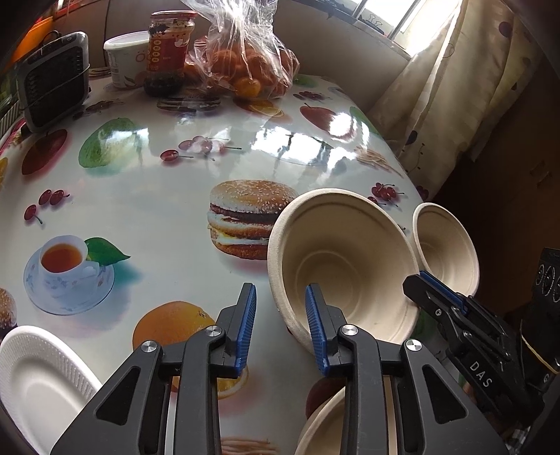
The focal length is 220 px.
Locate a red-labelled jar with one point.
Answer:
[168, 53]

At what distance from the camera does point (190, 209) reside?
168mm

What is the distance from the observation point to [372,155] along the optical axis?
1.014 ft

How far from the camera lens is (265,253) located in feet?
0.57

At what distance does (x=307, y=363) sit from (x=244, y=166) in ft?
0.62

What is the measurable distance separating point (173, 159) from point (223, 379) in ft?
0.65

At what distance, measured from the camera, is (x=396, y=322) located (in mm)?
137

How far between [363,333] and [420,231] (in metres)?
0.22

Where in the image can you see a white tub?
(123, 56)

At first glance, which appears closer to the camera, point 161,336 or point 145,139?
point 161,336

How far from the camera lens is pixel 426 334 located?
7.33 inches

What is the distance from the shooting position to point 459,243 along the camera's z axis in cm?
21.8

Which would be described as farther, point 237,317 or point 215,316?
point 215,316

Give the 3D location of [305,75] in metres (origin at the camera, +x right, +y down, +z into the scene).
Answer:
(0.067, -0.390, 0.420)

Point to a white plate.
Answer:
[39, 382]

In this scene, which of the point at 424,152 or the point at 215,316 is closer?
the point at 215,316

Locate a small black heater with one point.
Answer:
(53, 81)

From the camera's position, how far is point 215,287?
0.15m

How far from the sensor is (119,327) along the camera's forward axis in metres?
0.11

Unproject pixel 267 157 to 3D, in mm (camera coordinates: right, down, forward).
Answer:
(-12, -86, 228)

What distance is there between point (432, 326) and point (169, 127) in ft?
1.28
